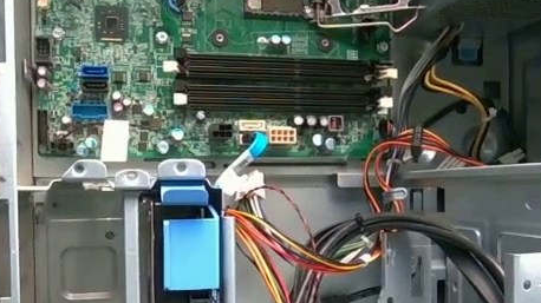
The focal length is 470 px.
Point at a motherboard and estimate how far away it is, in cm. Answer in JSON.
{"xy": [181, 44], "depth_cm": 30.9}
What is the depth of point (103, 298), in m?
0.317
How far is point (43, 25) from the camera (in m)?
0.293
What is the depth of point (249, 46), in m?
0.317
